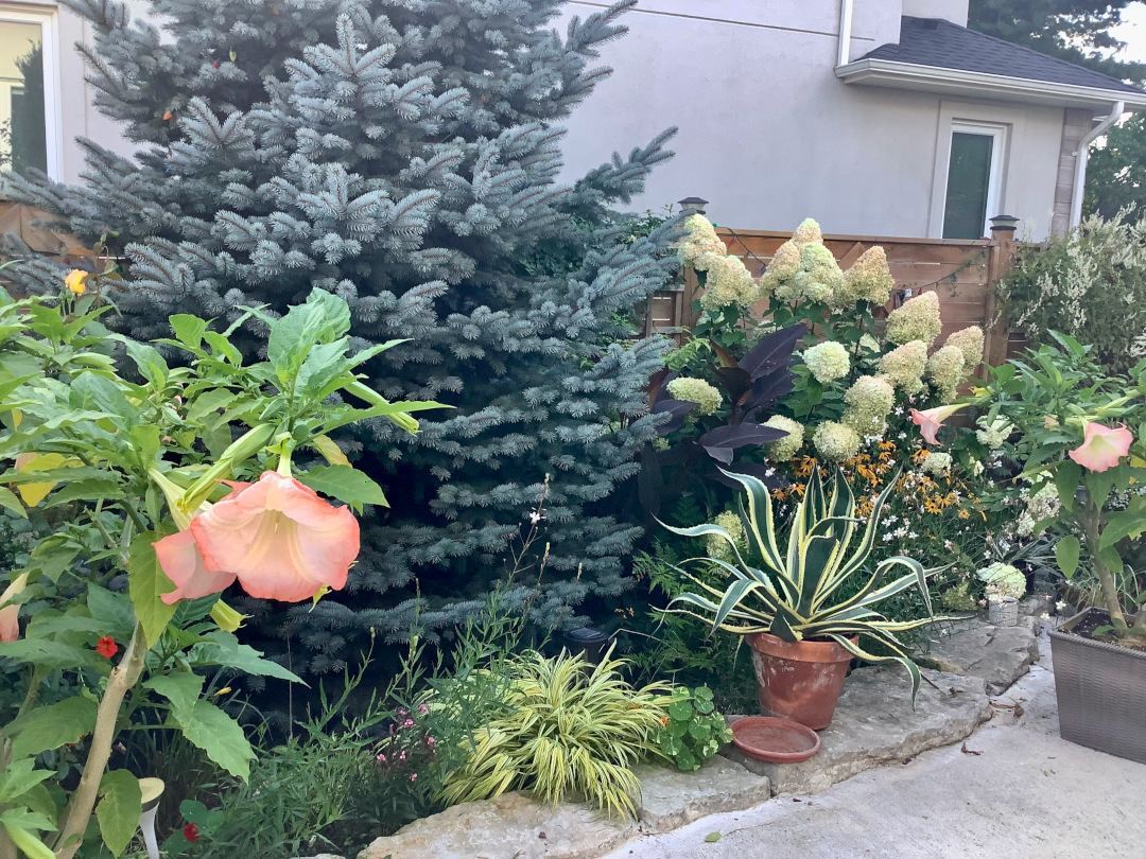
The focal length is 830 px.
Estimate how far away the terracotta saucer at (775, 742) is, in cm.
265.8
